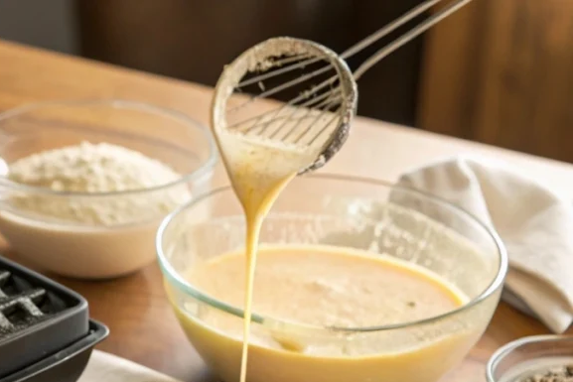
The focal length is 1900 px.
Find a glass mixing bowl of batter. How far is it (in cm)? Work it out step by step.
Position in the image: (333, 290)
Opposite edges: (165, 287), (498, 293)
Size in the image = sqrt((498 - 165)^2 + (293 - 287)^2) = 333 px
True size: about 22.2 cm
Depth = focal length * true size / size in the image = 1900 * 22.2 / 333 = 126.7 cm
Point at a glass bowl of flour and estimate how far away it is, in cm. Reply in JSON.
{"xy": [86, 181], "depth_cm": 137.2}
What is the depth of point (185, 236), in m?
1.326
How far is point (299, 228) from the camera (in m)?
1.366
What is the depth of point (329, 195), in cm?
136.8
